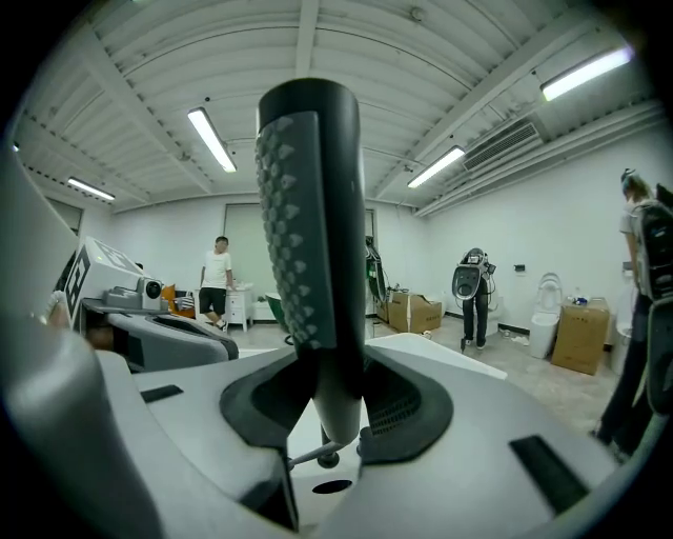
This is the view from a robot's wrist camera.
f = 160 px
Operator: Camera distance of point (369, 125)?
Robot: 1.690 meters
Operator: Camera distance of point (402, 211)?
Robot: 3.882 meters
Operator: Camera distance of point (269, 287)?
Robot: 3.279 meters
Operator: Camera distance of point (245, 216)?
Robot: 3.172 meters
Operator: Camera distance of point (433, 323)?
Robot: 2.531 meters
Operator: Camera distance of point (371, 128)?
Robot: 1.742 meters
